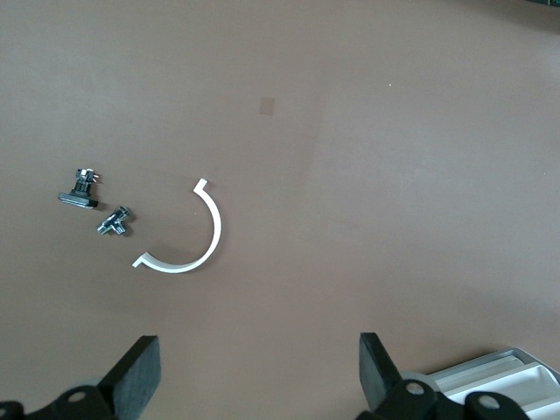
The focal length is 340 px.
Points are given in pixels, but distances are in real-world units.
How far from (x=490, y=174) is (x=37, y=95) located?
79.5cm

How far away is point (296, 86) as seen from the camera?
1.887 ft

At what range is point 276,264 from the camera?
0.608 meters

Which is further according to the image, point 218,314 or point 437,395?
point 218,314

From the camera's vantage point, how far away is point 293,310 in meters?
0.618

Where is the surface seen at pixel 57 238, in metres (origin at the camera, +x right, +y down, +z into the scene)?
(-0.399, 0.044, 0.594)

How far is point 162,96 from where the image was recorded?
0.572m

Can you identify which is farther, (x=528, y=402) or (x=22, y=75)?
(x=22, y=75)

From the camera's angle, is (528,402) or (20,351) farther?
(20,351)

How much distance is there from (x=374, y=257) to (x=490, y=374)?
0.278 meters

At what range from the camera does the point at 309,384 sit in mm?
634

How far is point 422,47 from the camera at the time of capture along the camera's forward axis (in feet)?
1.877

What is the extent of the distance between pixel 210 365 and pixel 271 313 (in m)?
0.151

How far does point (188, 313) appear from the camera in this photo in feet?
2.016

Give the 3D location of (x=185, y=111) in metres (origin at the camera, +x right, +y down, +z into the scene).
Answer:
(-0.166, -0.174, 0.576)

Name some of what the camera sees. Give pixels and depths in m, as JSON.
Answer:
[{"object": "cabinet", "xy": [503, 371], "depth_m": 0.578}]

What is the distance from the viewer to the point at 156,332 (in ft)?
2.024

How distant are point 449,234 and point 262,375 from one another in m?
0.431
